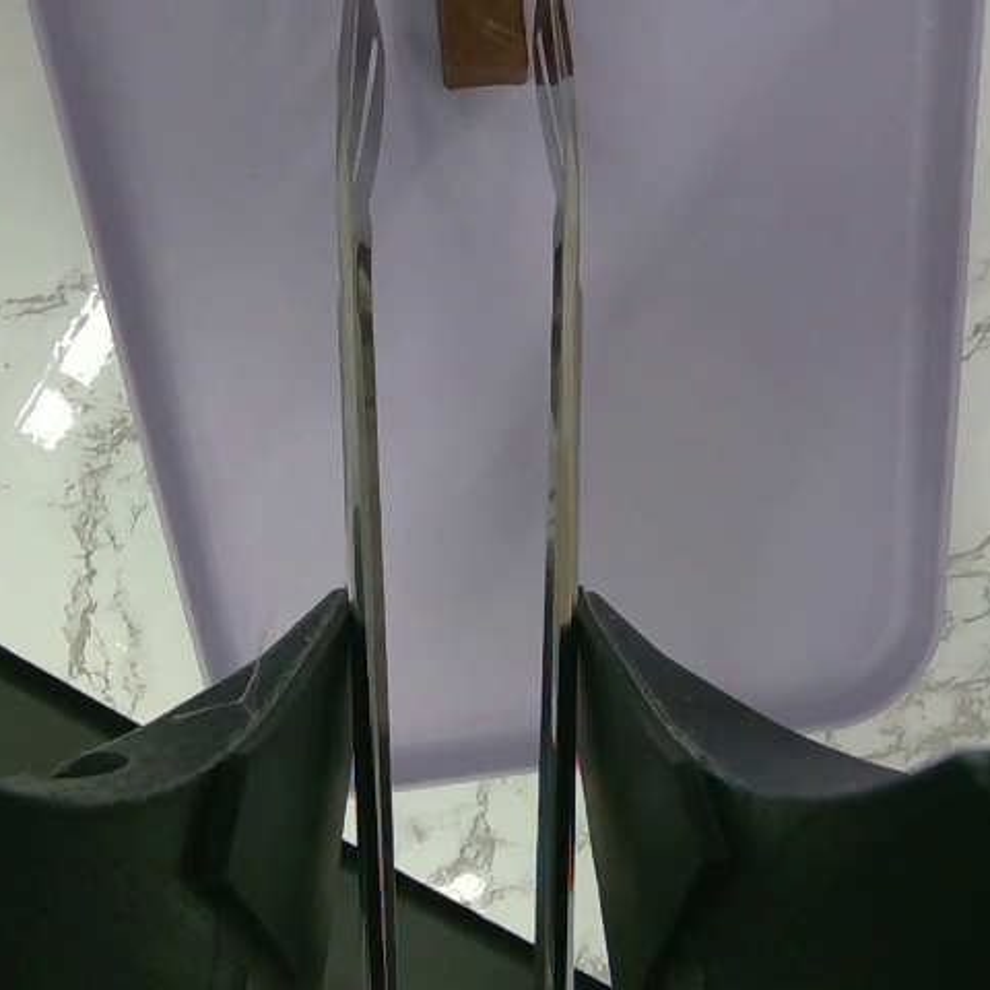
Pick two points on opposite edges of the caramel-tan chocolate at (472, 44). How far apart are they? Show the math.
True span ≈ 1.9 cm
Opposite edges: (442, 44), (526, 44)
Apparent span = 526 - 442 = 84 px
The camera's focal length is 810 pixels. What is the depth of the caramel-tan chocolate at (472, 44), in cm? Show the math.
Depth = focal length · true span / apparent span = 810 · 1.9 / 84 = 18.3 cm
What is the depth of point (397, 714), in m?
0.26
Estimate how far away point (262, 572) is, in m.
0.24
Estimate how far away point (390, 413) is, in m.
0.23
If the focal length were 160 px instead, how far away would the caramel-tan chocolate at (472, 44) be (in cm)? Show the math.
Depth = focal length · true span / apparent span = 160 · 1.9 / 84 = 3.6 cm
